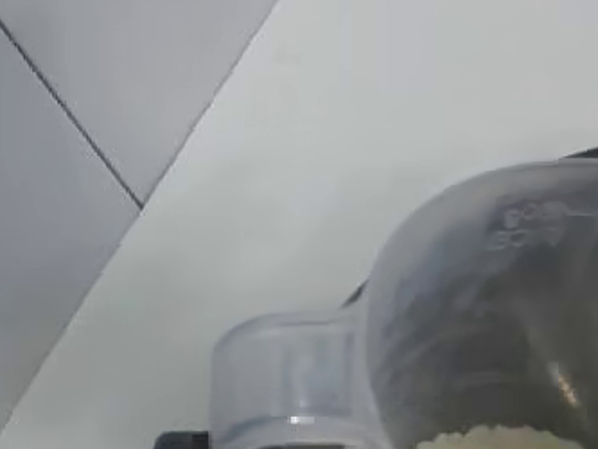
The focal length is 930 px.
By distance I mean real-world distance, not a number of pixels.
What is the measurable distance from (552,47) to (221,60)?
7.68 inches

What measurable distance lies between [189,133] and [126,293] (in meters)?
0.11

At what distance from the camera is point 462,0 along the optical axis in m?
0.51

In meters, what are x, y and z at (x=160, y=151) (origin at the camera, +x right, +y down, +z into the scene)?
(-0.078, -0.041, 0.522)

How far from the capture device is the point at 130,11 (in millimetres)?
487

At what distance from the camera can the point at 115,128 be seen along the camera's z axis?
0.49m

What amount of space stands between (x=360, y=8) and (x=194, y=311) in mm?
212

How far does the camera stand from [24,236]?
444mm

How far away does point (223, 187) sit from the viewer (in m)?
0.50

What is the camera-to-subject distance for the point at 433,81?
47.6cm

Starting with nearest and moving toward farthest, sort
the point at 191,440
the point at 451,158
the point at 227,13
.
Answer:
1. the point at 191,440
2. the point at 451,158
3. the point at 227,13

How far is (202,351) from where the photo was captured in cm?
42.8

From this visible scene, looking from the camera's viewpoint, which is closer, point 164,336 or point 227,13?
point 164,336

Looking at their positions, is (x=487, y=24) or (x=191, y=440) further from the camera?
(x=487, y=24)

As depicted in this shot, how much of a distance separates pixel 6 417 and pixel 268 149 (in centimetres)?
19.5

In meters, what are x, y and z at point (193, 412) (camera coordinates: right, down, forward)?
(-0.047, 0.084, 0.409)

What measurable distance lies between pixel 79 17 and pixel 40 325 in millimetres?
155

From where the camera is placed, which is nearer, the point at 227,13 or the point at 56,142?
the point at 56,142

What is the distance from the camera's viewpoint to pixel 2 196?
42.9 centimetres

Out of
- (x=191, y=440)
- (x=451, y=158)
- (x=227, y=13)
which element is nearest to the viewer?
(x=191, y=440)

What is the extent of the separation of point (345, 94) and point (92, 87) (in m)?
0.13

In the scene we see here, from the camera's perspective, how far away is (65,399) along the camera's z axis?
445 mm

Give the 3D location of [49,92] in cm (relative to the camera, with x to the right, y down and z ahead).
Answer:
(-12.1, -6.4, 44.6)
